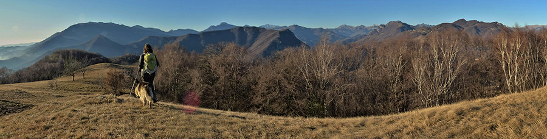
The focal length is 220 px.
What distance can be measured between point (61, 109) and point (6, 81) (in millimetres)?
87753

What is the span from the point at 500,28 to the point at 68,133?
247ft

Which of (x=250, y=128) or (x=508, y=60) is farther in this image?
(x=508, y=60)

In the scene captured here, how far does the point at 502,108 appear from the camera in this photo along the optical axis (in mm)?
9727

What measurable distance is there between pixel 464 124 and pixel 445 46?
36.5m

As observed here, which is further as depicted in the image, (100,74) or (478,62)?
(100,74)

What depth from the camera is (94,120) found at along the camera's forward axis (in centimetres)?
870

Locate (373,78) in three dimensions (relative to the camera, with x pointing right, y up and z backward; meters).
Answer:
(16.23, -1.43, -36.38)

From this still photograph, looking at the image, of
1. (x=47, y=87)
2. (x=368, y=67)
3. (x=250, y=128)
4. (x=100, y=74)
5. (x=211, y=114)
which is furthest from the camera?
(x=100, y=74)

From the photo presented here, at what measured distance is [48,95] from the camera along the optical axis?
121ft

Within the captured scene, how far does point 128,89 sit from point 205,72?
25.2m

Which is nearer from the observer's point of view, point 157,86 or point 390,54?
point 390,54

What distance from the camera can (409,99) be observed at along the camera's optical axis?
1281 inches

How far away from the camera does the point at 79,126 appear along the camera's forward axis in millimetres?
7812

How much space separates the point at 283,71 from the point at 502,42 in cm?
3455

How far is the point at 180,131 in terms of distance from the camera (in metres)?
7.60

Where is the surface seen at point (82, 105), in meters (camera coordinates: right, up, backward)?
(-10.21, -1.94, -12.02)

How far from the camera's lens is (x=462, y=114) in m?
9.61

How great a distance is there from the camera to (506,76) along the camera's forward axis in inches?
1293

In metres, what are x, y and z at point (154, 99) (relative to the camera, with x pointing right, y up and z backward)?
(-5.53, -1.40, -10.44)

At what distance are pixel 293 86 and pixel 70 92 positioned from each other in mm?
48146

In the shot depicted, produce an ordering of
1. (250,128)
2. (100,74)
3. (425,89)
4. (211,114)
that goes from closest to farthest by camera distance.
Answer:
(250,128) < (211,114) < (425,89) < (100,74)

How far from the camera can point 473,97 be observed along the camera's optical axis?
35156 mm
